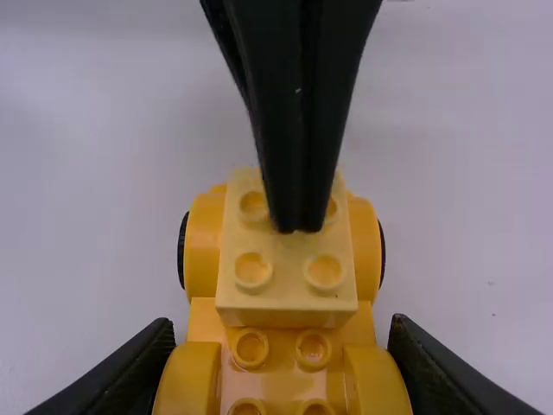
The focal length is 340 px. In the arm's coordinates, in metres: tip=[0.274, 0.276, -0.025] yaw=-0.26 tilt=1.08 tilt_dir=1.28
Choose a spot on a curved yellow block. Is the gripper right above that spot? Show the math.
Curved yellow block: pixel (187, 389)
Where the gripper would land: (279, 335)
Error right in the picture ≈ -0.021 m
Error up in the picture ≈ -0.016 m
Picture right, in the arm's axes = (cos(yaw), sin(yaw)) = (cos(-0.26), sin(-0.26)) = (0.966, -0.257)
Picture up, in the arm's axes = (-sin(yaw), cos(yaw)) = (0.257, 0.966)
Move = error right · picture right + error up · picture up = -0.021 · (0.966, -0.257) + (-0.016) · (0.257, 0.966) = (-0.024, -0.010) m
Goal = tip + move = (0.274, 0.276) + (-0.024, -0.010) = (0.250, 0.266) m
Length of the move = √((-0.024)² + (-0.010)²) = 0.026 m
Lined up (within 0.02 m)? 0.026 ≥ 0.02, so no
